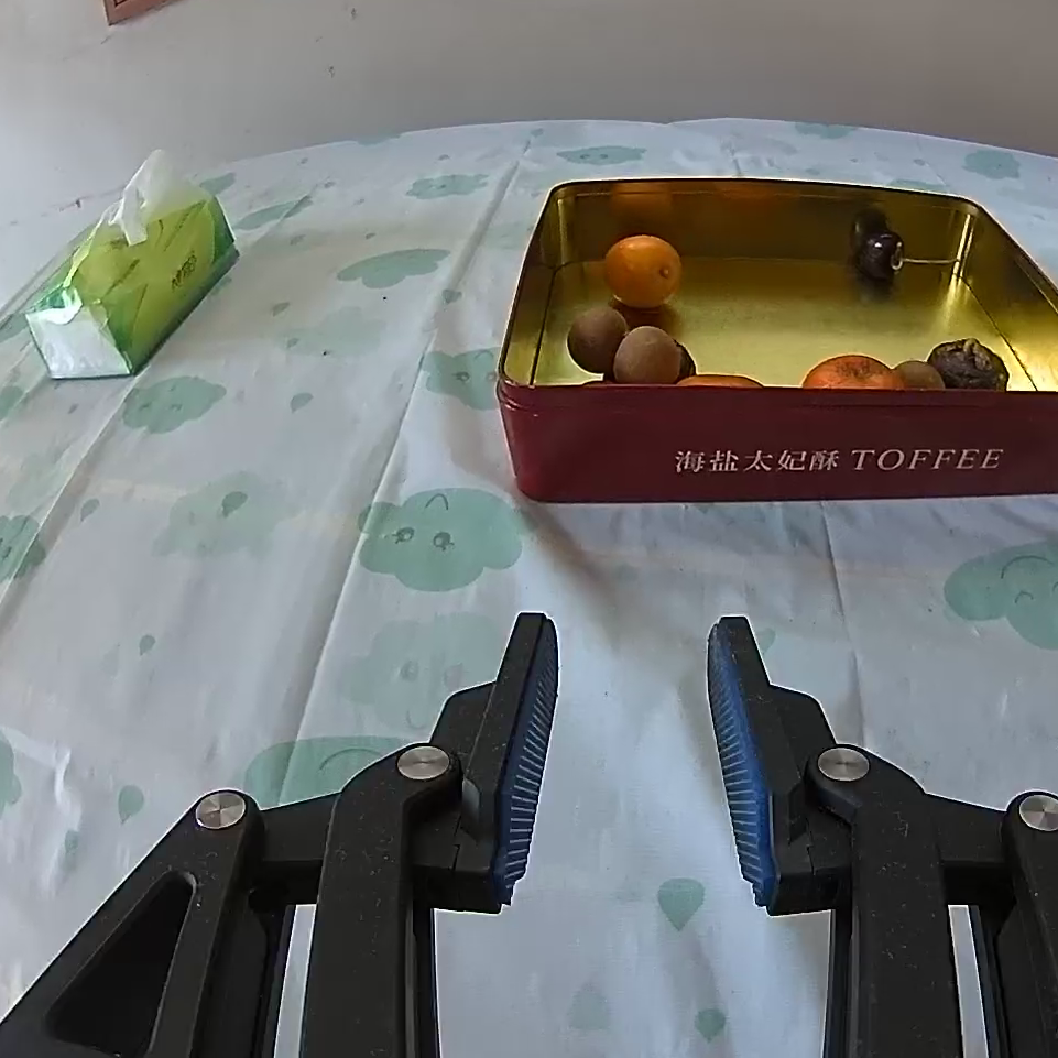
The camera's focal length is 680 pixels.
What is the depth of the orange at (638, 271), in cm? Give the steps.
Physical size ≈ 3.7 cm
Edge pixels: (603, 271), (680, 271)
Size in pixels = 680 - 603 = 77 px
Distance from the camera = focal length × physical size / size in pixels = 680 × 3.7 / 77 = 32.7 cm
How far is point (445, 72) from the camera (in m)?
0.639
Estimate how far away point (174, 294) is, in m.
0.338
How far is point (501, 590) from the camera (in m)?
0.217
